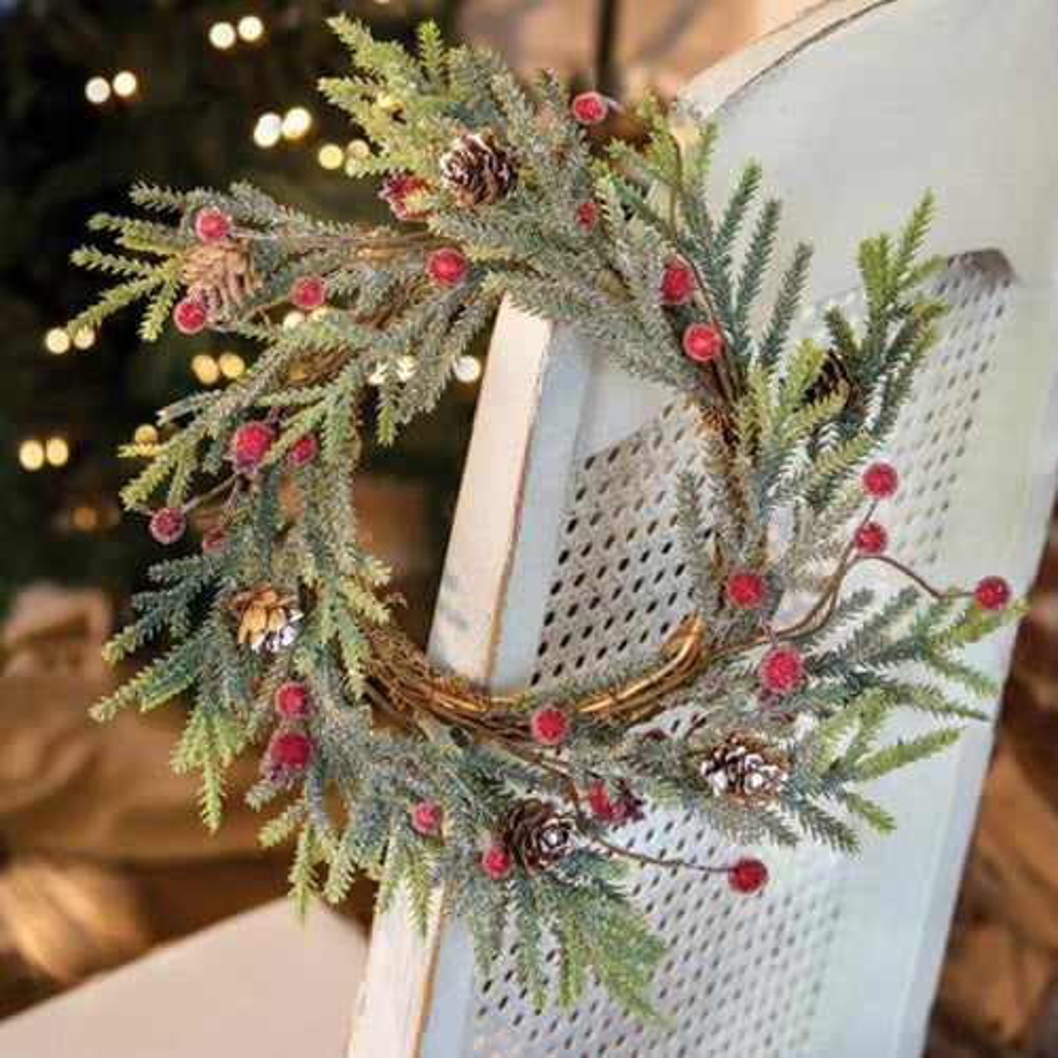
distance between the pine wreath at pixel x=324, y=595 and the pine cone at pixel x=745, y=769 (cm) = 19
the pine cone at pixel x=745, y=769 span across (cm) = 4
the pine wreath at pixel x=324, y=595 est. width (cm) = 40
